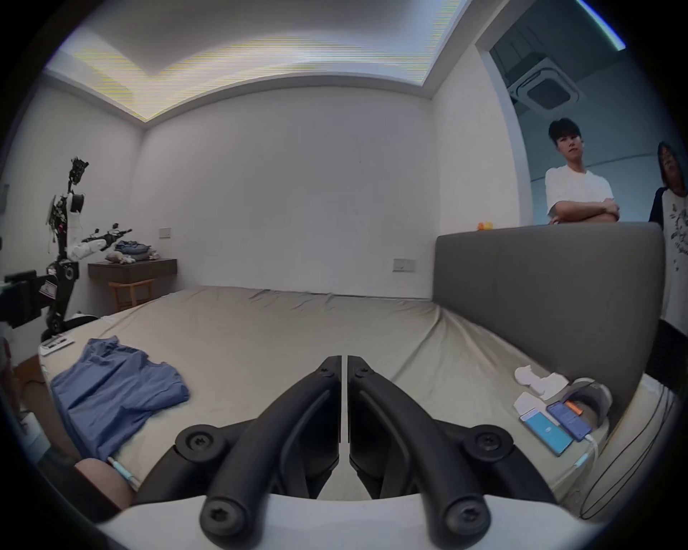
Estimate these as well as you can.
- the surface at (458, 271) / the surface at (206, 276) distance: 7 ft
- farther from lens, the surface at (458, 271) or the surface at (262, 228): the surface at (262, 228)
- range to the surface at (204, 269): 5 ft
- real distance the surface at (262, 228) to the surface at (224, 337): 3 ft
- deeper of the surface at (206, 276) and the surface at (224, 337): the surface at (206, 276)
- distance camera to the surface at (301, 196): 5 ft
- the surface at (291, 294) depth from viewpoint: 5 ft
- Euclidean the surface at (291, 294)–the surface at (204, 269): 3 ft
